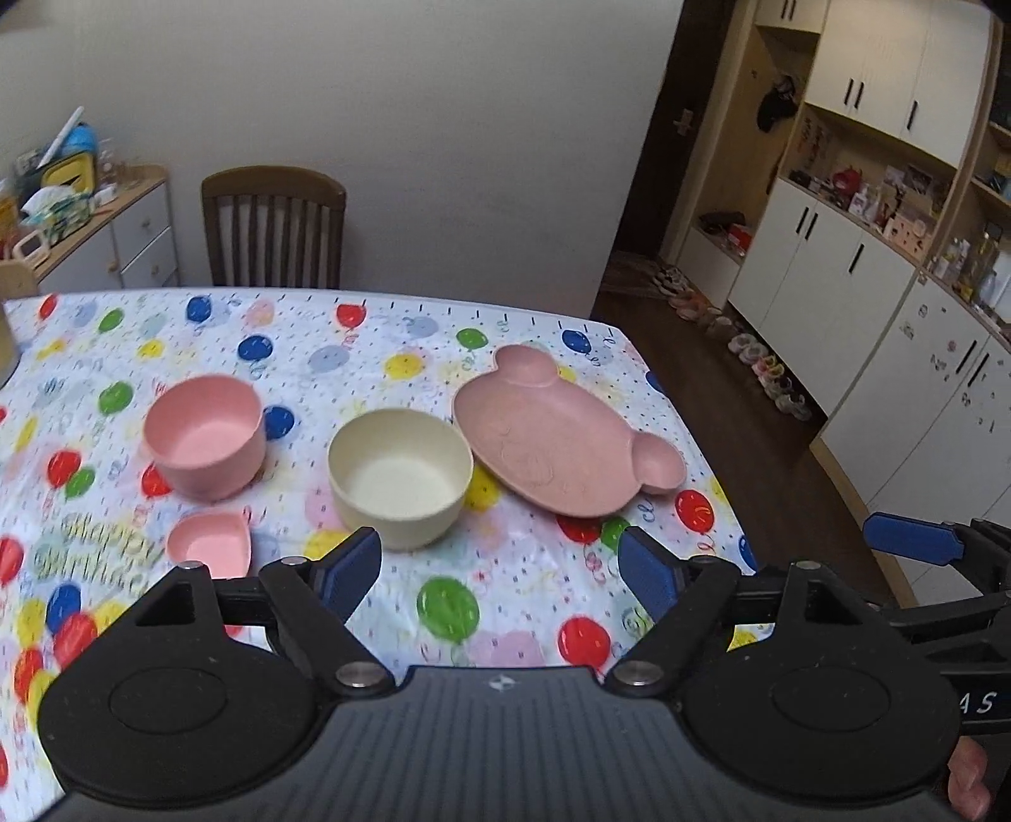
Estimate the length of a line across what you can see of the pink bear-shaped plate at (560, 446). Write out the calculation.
Actual size ≈ 19.4 cm
Edges: (473, 380), (632, 497)
Size in pixels = √((632 - 473)² + (497 - 380)²) = 197 px
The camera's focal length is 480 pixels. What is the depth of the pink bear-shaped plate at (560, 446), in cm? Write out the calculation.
Distance = focal length · actual size / size in pixels = 480 · 19.4 / 197 = 47.3 cm
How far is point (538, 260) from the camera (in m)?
1.305
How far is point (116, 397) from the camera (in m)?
0.387
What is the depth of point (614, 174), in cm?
114.7
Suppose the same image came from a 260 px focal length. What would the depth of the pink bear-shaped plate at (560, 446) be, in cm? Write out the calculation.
Distance = focal length · actual size / size in pixels = 260 · 19.4 / 197 = 25.6 cm
